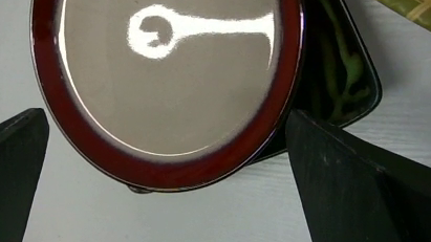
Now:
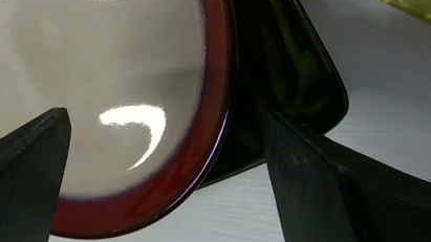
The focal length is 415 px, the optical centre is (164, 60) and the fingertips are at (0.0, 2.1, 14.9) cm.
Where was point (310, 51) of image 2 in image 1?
[358, 56]
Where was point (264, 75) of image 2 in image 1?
[321, 73]
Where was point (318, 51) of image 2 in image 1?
[363, 56]
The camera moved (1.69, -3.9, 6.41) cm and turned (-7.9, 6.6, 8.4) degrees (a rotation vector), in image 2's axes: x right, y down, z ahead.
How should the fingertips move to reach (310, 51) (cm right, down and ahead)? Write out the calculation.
Match in image 1: (358, 56)
Lens distortion: small
Corrected for the turn = (358, 56) rotated by (7.9, -6.6, -8.4) degrees = (298, -24)
Disparity in y = -24 − 51 = -75 px
Pixels from centre = -24 − 60 = -84 px
Depth = (focal length × move down − pixels from centre × move ahead) / disparity = (415 × (-3.9) − (-84) × 6.41) / (-75) = (-1618.5 − (-538.44)) / (-75) = -1080.06 / (-75) = 14.4 cm
Right of the camera = (x − centre x) × depth / focal length = (310 − 164) × 14.4 / 415 = 5.1 cm
Down from the camera = (y − centre y) × depth / focal length = (51 − 60) × 14.4 / 415 = -0.3 cm
From the fingertips = (right, down, depth) − fingertips = (5.1, -0.3, 14.4) − (0.0, 2.1, 14.9) = (5.1, -2.4, -0.5) cm
Between the fingers? no
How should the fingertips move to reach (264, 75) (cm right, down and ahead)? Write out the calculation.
Match in image 1: (321, 73)
Lens distortion: small
Corrected for the turn = (321, 73) rotated by (7.9, -6.6, -8.4) degrees = (266, -3)
Disparity in y = -3 − 75 = -78 px
Pixels from centre = -3 − 60 = -63 px
Depth = (focal length × move down − pixels from centre × move ahead) / disparity = (415 × (-3.9) − (-63) × 6.41) / (-78) = (-1618.5 − (-403.83)) / (-78) = -1214.67 / (-78) = 15.6 cm
Right of the camera = (x − centre x) × depth / focal length = (264 − 164) × 15.6 / 415 = 3.8 cm
Down from the camera = (y − centre y) × depth / focal length = (75 − 60) × 15.6 / 415 = 0.6 cm
From the fingertips = (right, down, depth) − fingertips = (3.8, 0.6, 15.6) − (0.0, 2.1, 14.9) = (3.8, -1.5, 0.7) cm
Between the fingers? no
